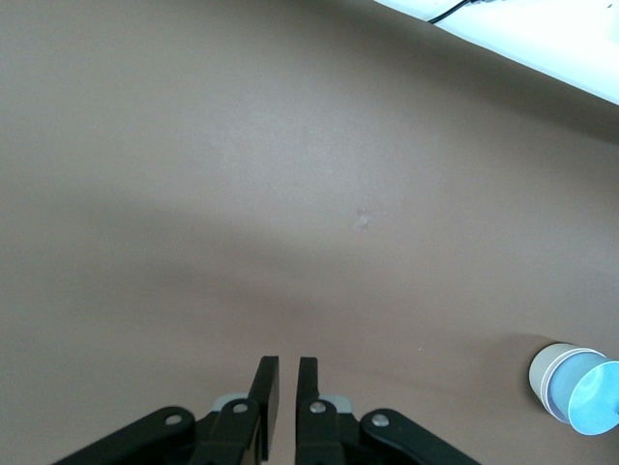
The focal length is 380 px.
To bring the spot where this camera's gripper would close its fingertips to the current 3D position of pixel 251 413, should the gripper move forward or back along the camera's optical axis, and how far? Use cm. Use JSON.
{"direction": "back", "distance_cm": 4.8}

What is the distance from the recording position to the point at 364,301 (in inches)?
21.63

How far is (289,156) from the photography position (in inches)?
19.90

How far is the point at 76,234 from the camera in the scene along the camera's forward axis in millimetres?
491

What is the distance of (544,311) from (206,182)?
0.547 m

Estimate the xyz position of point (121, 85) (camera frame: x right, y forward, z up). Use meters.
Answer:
(-0.241, 0.468, 0.190)

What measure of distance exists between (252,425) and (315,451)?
2.8cm

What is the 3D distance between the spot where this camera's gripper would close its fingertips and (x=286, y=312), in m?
0.378

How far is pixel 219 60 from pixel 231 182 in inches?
6.10

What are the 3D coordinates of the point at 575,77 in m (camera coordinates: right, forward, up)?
(0.378, 0.533, 0.227)

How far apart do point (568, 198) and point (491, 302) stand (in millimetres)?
194

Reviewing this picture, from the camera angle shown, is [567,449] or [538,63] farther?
[567,449]

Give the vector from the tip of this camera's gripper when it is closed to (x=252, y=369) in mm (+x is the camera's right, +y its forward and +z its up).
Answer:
(-77, 381, -131)

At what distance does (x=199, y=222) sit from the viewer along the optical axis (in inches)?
19.92

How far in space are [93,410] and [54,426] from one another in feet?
0.190

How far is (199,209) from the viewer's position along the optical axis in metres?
0.503

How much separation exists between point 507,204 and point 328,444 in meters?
0.545

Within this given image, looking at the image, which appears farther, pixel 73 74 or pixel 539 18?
pixel 539 18

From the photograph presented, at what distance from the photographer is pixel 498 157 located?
1.766 ft

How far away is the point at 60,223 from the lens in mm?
486

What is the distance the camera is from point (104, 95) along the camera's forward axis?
468mm

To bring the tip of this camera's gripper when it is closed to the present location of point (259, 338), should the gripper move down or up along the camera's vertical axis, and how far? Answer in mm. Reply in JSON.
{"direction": "down", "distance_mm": 84}

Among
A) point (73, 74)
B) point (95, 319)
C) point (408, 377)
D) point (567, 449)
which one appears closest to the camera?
point (73, 74)

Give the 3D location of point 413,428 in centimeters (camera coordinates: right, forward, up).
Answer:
(2.9, 10.6, -5.5)

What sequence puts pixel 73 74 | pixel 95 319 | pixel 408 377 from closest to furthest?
1. pixel 73 74
2. pixel 95 319
3. pixel 408 377

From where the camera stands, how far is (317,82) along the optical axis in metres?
0.494

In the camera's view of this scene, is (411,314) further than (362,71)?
Yes
